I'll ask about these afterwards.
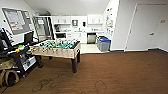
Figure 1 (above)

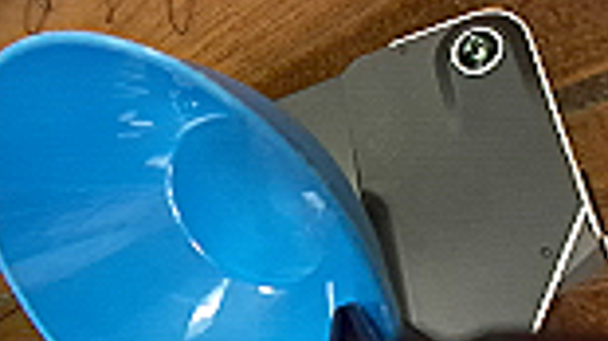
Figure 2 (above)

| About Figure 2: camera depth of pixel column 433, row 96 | 0.44 m |
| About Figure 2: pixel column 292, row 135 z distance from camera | 0.10 m |
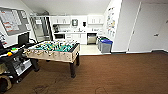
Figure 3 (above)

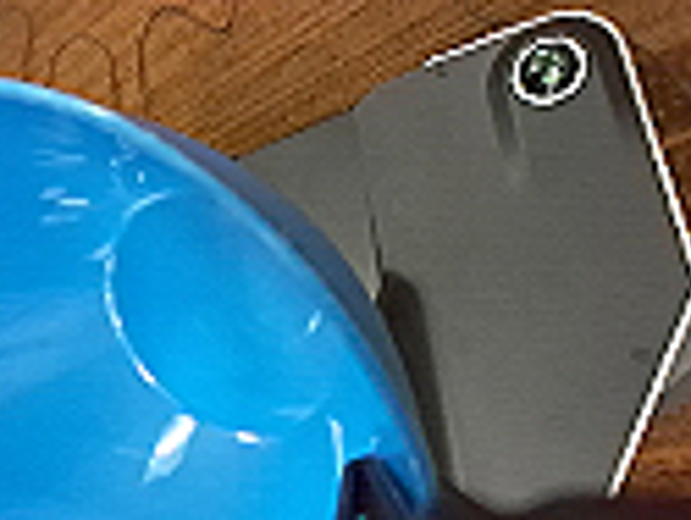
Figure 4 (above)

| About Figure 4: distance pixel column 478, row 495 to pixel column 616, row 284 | 0.19 m |
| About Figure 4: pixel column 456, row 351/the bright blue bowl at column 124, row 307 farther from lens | Pixel column 456, row 351 |
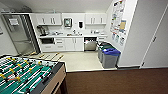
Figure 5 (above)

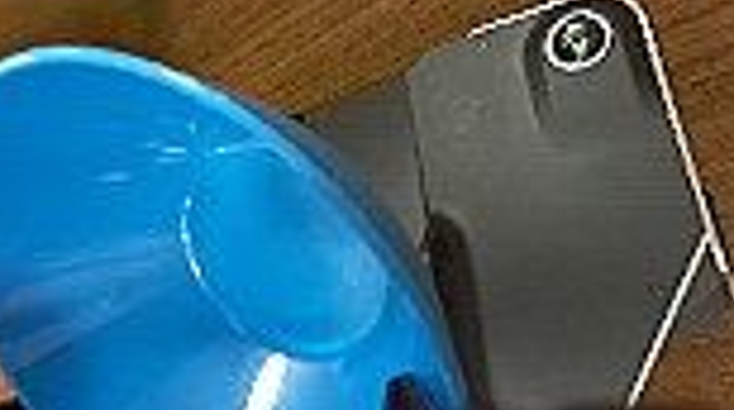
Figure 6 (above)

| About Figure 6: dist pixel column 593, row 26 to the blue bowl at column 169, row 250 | 0.41 m |
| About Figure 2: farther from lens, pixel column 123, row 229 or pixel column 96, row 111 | Pixel column 123, row 229 |
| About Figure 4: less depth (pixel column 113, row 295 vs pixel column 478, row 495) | Pixel column 113, row 295 |
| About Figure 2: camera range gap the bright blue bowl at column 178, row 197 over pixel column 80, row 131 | 0.03 m |
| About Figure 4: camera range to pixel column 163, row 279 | 0.17 m |
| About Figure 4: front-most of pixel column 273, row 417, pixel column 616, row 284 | Pixel column 273, row 417 |
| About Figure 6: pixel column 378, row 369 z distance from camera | 0.16 m |
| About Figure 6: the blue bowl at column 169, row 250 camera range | 0.17 m |
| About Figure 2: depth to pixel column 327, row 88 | 0.59 m |
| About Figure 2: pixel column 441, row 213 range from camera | 0.42 m |
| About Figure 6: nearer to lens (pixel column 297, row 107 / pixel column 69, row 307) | Pixel column 69, row 307 |
